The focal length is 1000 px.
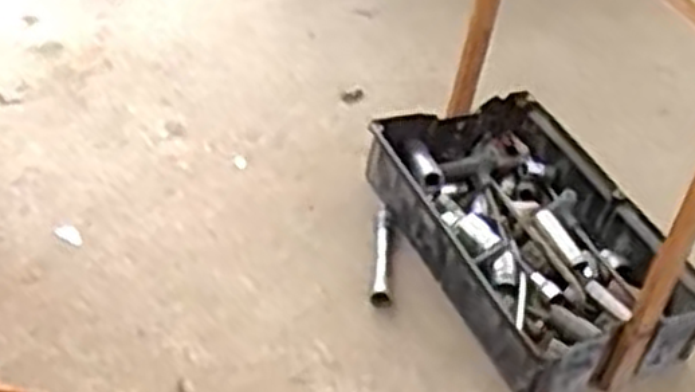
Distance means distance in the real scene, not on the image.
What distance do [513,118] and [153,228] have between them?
41.7 cm

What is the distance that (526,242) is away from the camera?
1026 millimetres

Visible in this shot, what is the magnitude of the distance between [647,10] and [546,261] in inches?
23.18

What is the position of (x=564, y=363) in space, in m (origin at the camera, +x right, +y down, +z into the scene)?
(0.188, 0.145, 0.881)

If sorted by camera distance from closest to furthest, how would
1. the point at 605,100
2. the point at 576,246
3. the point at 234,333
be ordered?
1. the point at 234,333
2. the point at 576,246
3. the point at 605,100

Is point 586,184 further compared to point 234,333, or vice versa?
point 586,184

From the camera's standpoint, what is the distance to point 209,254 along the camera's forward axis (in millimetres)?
984

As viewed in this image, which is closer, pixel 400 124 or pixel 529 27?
pixel 400 124

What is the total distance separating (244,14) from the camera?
128.5cm

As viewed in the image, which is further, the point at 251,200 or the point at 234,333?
the point at 251,200

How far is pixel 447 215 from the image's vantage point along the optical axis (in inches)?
40.65

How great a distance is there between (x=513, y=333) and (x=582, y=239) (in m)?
0.17

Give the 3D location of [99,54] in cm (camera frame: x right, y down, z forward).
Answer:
(-29.5, -16.9, 118.7)

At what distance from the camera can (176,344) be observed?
0.90 metres

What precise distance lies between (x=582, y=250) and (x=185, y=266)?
395 millimetres

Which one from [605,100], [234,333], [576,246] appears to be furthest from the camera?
[605,100]

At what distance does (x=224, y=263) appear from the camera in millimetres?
976

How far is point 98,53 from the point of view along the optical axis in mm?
1191

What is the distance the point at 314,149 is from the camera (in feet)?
3.69

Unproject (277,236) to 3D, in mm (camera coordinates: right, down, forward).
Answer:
(-72, 42, 1018)

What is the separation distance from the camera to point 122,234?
98.2 centimetres

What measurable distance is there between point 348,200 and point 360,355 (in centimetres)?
20.3

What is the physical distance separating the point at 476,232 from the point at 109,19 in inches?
21.53
